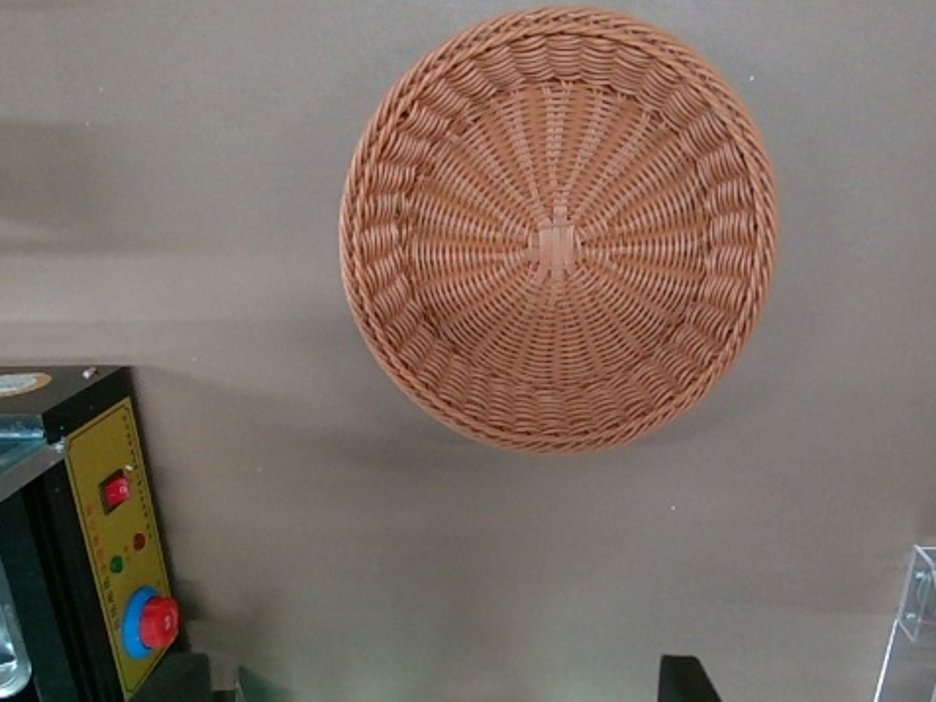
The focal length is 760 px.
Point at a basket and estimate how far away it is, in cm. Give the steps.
Location: (560, 208)
Edges: (557, 8), (557, 451)
Size in the image = 451 - 8 = 443 px
Real size ≈ 29.0 cm
Distance from the camera = focal length · real size / size in the image = 760 · 29.0 / 443 = 49.8 cm
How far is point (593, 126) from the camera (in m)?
0.522
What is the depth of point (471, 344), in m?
0.580
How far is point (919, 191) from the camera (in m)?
0.533
